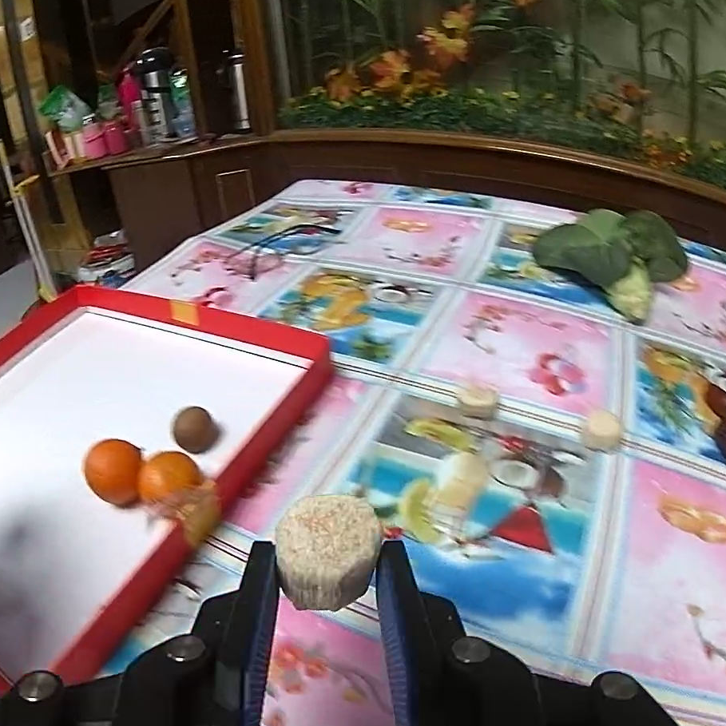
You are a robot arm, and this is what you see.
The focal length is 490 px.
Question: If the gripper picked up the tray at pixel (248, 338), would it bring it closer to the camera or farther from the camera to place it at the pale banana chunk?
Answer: Closer

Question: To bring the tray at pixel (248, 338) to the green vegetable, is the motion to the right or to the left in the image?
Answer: Right

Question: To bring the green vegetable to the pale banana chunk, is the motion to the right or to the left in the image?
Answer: Left

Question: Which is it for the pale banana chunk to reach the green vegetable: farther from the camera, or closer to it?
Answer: Farther

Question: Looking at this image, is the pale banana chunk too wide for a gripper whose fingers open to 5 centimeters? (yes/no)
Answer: No

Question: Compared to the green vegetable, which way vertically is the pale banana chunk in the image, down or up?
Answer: Down

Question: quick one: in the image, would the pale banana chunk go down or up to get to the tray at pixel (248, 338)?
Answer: Up

